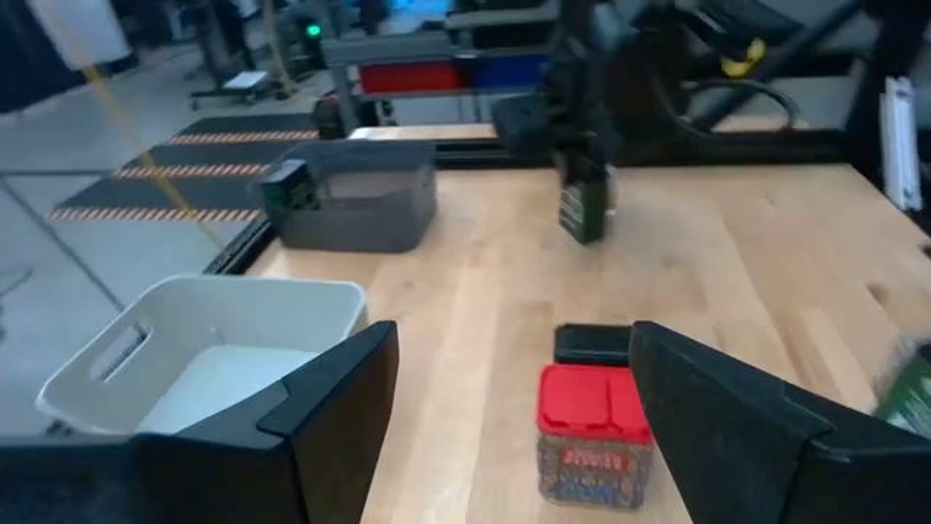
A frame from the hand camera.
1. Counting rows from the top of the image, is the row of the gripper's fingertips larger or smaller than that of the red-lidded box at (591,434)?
smaller
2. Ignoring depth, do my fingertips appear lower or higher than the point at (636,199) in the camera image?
lower
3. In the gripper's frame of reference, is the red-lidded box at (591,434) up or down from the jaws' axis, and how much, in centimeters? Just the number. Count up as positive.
-11.2
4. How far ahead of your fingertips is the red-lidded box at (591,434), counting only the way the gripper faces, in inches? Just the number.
4.2
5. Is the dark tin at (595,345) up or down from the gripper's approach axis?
down
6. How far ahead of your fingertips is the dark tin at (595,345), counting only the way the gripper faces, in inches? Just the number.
6.3
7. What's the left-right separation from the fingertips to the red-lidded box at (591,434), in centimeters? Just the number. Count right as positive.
5.3
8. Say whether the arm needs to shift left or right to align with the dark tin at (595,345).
right
